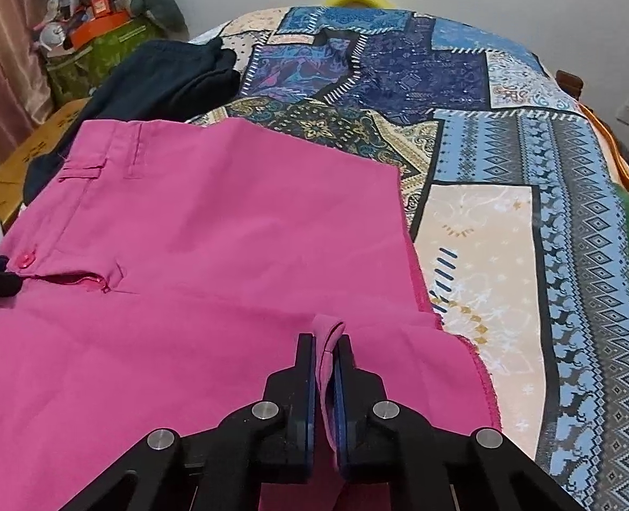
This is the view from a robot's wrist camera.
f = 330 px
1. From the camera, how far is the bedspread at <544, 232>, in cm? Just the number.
20.3
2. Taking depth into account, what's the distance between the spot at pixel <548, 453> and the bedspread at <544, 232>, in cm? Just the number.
16.5
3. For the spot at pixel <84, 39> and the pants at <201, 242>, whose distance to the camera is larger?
spot at pixel <84, 39>
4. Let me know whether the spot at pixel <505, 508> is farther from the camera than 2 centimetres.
Yes
